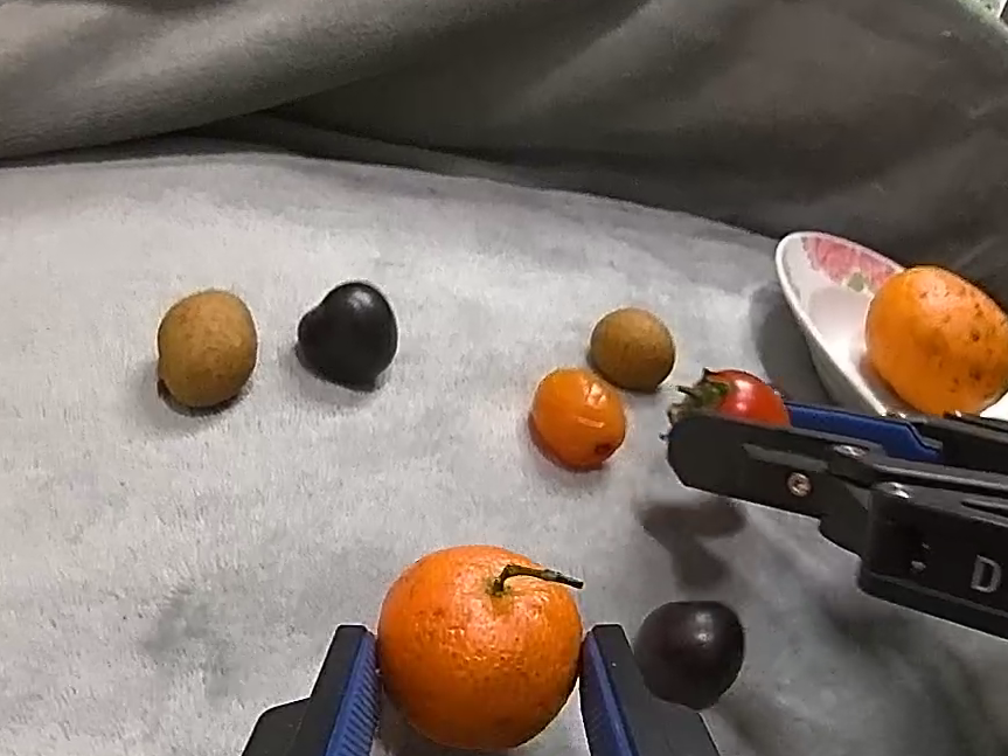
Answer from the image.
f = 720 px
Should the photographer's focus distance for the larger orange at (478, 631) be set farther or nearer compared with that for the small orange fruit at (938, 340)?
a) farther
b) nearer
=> b) nearer
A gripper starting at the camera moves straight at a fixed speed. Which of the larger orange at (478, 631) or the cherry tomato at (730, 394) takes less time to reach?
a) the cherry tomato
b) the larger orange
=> b) the larger orange
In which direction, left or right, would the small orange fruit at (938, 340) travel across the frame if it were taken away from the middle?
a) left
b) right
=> b) right
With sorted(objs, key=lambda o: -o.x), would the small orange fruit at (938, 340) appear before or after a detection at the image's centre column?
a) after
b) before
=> b) before
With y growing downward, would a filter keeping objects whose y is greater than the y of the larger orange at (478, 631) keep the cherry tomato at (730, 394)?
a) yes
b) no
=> b) no
